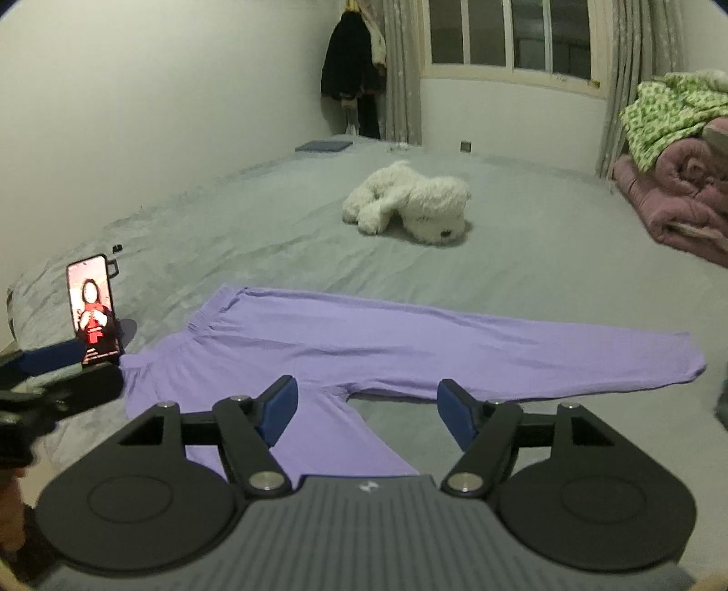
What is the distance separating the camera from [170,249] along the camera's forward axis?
2.176ft

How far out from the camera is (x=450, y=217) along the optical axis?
592 millimetres

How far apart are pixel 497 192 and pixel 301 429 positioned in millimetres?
848

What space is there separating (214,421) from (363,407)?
25.0cm

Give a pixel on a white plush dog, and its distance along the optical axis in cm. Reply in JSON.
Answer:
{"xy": [410, 202], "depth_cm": 59.1}

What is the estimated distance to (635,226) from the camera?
2.267ft

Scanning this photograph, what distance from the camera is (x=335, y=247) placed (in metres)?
0.612

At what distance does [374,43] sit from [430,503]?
272.0cm

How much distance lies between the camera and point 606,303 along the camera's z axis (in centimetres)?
43.2

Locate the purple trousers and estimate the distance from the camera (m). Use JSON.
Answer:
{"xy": [410, 341], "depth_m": 0.395}

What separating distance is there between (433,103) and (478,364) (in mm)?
2537

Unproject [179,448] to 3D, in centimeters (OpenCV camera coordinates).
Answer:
(-4.2, 3.3, 6.2)

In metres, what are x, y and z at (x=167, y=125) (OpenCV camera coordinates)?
(-1.051, -0.926, 1.362)

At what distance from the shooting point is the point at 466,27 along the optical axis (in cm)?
186.6

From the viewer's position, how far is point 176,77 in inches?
50.24

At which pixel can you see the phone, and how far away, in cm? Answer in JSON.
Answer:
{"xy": [93, 314], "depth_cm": 36.4}

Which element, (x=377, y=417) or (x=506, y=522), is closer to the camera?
(x=506, y=522)

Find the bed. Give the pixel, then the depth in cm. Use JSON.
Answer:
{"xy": [523, 282], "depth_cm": 49.1}

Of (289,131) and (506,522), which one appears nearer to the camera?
(506,522)

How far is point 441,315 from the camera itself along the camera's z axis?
0.433 metres

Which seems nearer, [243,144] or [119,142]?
[119,142]
